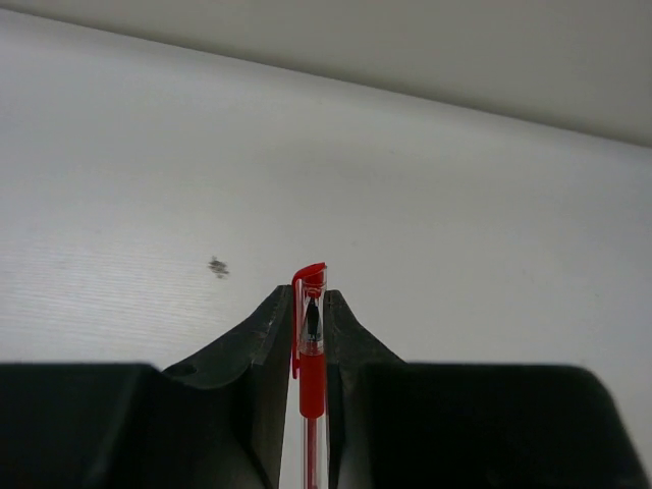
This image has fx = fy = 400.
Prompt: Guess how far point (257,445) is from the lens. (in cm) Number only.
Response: 7.4

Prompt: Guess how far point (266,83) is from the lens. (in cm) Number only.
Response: 46.5

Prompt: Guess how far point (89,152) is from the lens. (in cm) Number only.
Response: 38.7

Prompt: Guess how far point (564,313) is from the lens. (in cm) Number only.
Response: 44.8

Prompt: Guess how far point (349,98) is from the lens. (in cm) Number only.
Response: 48.5

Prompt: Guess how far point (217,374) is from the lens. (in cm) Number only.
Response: 7.1

